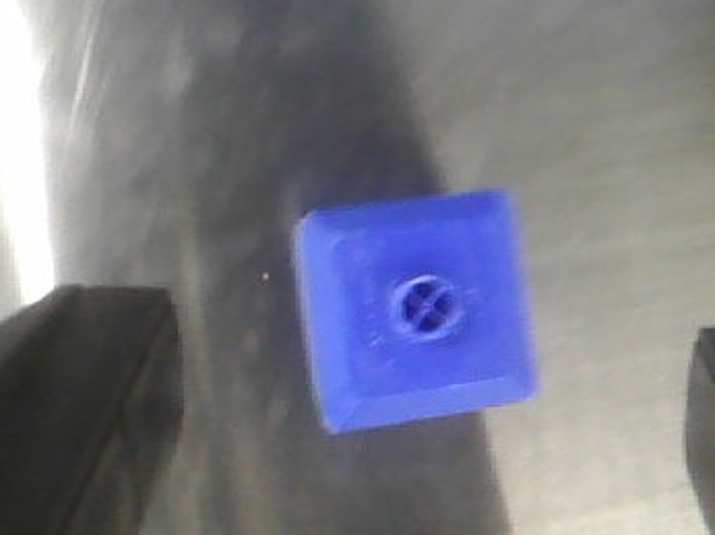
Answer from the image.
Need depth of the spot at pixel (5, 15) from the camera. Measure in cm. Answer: Maybe 24.7 cm.
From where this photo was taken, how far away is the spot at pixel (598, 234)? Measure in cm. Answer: 26.4 cm from the camera.
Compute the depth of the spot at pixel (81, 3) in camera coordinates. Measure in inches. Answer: Roughly 9.7 in.
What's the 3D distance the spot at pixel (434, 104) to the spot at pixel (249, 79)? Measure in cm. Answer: My estimate is 4.8 cm.
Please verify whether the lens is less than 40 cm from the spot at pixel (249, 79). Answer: yes
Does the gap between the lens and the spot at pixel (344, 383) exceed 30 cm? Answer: no
